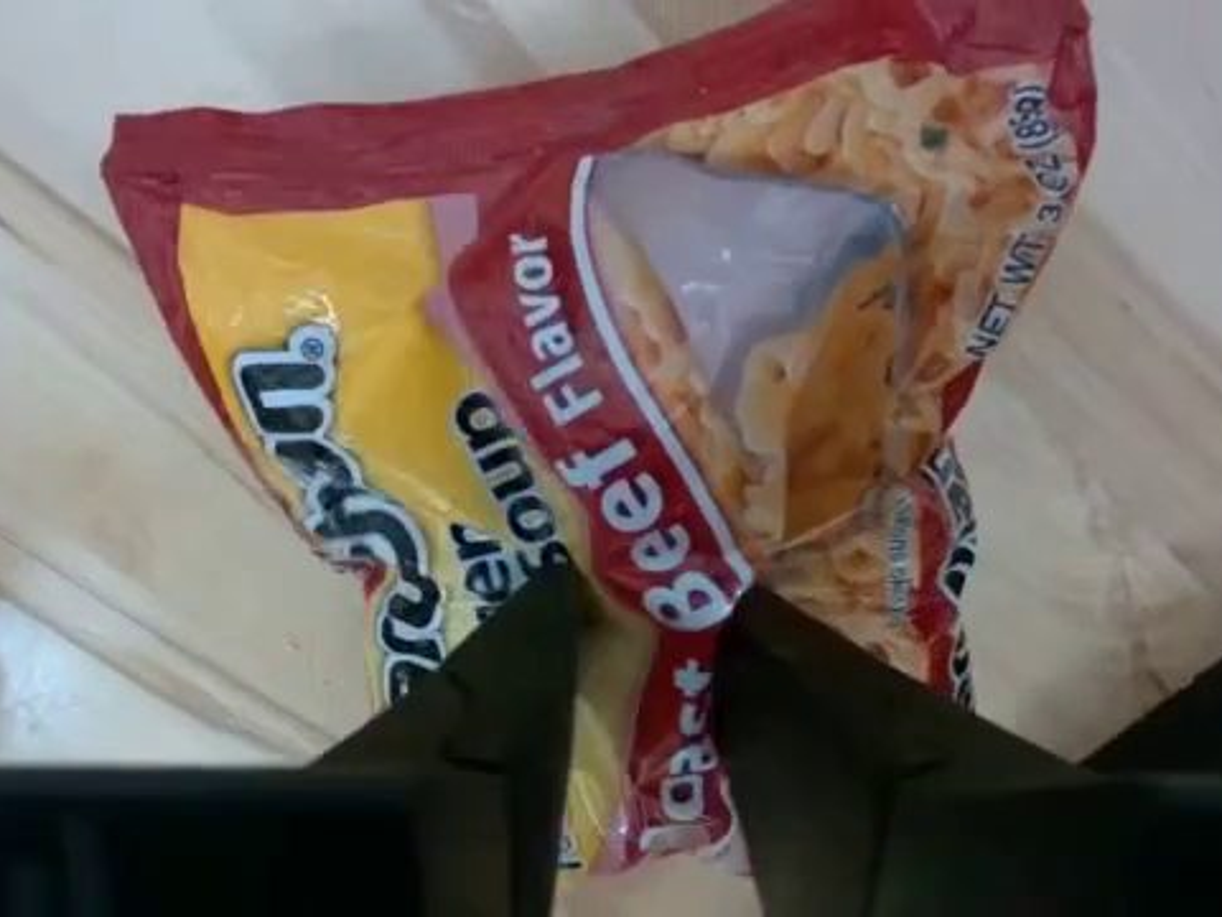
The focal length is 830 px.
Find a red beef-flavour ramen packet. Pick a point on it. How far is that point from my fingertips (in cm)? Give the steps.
Where the fingertips would meet: pixel (650, 603), depth: about 10.9 cm
Red beef-flavour ramen packet: pixel (594, 309), depth: about 8.2 cm
Ahead = object depth - fingertip depth = 8.2 - 10.9 = -2.7 cm
Right of the fingertips: about -0.8 cm
Down from the fingertips: about -3.4 cm
Straight-line distance = sqrt(ahead^2 + right^2 + down^2) = sqrt((-2.7)^2 + (-0.8)^2 + (-3.4)^2) = 4.4 cm
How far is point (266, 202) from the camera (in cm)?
8.7
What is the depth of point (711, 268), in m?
0.083
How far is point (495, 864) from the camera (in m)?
0.049
